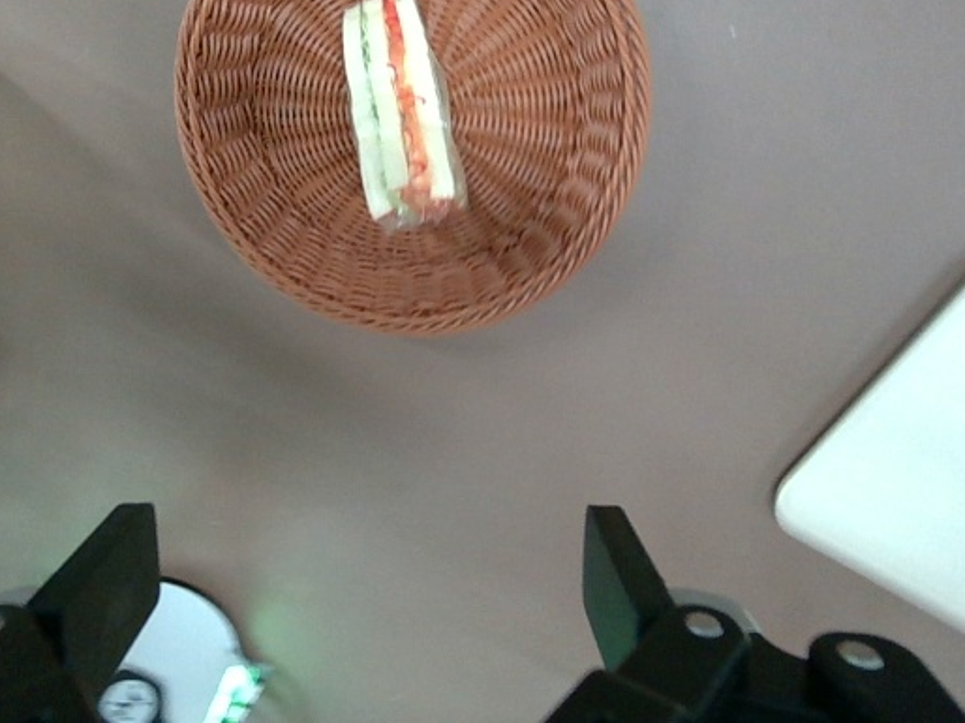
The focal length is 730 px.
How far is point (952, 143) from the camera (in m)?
0.48
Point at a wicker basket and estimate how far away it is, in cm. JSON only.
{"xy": [556, 181], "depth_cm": 49.7}
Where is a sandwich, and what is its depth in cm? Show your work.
Location: (397, 107)
Edges: (352, 116), (446, 97)
Apparent span = √((446 - 352)² + (116 - 97)²) = 96 px
Actual span ≈ 5.4 cm
Distance = focal length · actual span / apparent span = 730 · 5.4 / 96 = 41.1 cm
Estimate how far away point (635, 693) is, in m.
0.08
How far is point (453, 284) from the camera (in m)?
0.51
